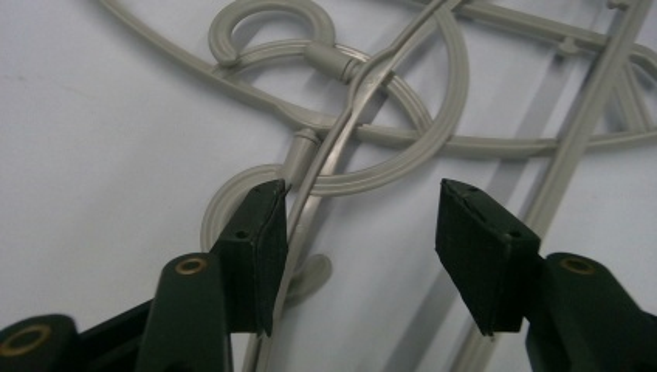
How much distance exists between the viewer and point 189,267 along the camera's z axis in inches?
2.69

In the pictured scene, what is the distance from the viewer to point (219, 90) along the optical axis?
0.585 feet

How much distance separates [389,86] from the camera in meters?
0.171

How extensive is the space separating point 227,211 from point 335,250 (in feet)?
0.174

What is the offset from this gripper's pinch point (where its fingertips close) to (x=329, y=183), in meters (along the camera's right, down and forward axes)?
(-0.010, -0.007, 0.034)

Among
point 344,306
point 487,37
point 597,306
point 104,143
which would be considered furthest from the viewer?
point 487,37

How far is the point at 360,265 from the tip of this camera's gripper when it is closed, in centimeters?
5.0

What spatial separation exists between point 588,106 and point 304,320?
0.170m

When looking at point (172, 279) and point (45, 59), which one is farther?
point (45, 59)

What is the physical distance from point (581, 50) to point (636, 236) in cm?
10.3

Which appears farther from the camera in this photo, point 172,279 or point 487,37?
point 487,37

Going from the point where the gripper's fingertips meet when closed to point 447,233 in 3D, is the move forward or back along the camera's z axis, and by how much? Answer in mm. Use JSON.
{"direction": "back", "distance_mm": 17}

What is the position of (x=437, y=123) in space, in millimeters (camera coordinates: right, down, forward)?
(52, -29, 158)

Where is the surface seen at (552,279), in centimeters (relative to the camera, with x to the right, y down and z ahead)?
(4.3, 1.8, 6.3)

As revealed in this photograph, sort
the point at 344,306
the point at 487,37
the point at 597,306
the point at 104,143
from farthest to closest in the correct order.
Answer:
the point at 487,37 > the point at 104,143 > the point at 344,306 > the point at 597,306

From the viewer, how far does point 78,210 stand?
0.159 metres

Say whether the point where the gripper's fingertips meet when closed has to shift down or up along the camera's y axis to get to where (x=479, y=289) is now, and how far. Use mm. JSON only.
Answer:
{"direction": "down", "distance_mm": 18}

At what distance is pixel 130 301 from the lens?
0.480ft

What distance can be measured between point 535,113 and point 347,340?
0.488 feet

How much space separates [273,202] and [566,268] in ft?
0.221

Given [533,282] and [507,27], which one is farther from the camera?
[507,27]

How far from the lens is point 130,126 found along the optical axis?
172 mm

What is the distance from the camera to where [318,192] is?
14.6 centimetres

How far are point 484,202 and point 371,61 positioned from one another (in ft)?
0.345

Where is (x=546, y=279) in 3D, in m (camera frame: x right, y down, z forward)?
(0.043, 0.019, 0.065)

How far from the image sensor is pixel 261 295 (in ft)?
0.247

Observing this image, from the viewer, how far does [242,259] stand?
0.072 m
